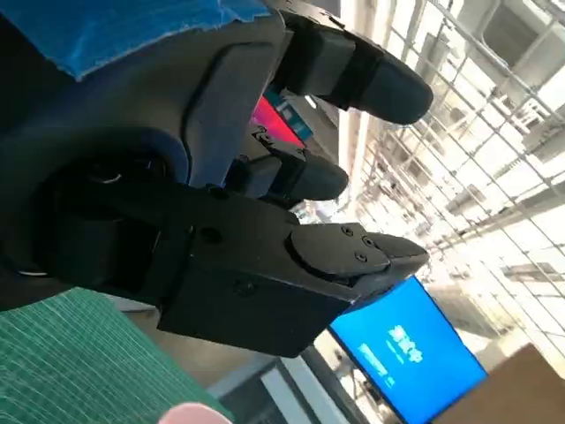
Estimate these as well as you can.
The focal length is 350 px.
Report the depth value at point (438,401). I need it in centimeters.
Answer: 119.1 centimeters
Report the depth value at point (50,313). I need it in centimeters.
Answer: 34.8 centimeters
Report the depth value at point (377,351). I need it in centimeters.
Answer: 117.7 centimeters
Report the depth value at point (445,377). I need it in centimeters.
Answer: 121.2 centimeters
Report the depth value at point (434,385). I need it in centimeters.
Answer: 119.8 centimeters
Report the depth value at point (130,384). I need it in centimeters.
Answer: 38.7 centimeters
